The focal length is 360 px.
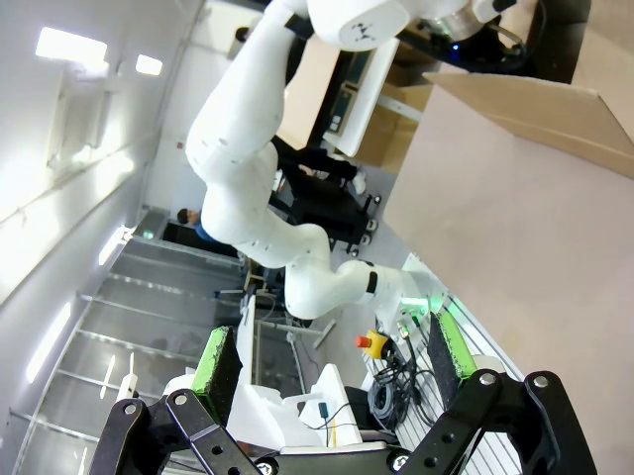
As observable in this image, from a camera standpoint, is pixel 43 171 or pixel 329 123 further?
pixel 43 171

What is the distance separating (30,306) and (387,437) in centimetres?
271.0

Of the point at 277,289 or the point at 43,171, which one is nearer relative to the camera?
the point at 43,171

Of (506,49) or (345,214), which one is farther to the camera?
(345,214)

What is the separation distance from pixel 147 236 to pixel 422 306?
481.5 cm

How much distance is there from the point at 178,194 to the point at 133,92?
92.51 inches

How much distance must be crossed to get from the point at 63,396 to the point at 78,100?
2.40 meters

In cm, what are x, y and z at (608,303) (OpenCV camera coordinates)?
(37.7, 7.6, 35.3)

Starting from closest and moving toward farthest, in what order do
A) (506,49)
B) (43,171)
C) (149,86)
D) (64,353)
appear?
(506,49), (43,171), (64,353), (149,86)

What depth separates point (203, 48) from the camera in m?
4.82

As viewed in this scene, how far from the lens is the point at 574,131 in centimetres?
35.0

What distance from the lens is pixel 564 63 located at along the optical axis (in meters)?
0.46

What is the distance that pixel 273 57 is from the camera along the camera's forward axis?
346mm

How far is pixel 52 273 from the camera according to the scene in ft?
8.08

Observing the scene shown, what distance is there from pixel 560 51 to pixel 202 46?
5.59 meters

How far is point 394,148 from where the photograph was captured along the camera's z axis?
2170mm

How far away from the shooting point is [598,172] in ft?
1.31

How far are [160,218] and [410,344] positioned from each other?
5.32 meters

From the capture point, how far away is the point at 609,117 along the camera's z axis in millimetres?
244

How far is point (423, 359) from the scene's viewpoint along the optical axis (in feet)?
2.90

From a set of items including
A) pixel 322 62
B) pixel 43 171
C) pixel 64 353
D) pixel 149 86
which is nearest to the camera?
pixel 322 62

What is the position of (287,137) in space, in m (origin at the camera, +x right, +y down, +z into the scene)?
(-0.144, -0.522, 1.682)

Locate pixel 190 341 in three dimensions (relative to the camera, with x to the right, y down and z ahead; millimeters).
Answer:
(-1346, 1029, 3562)
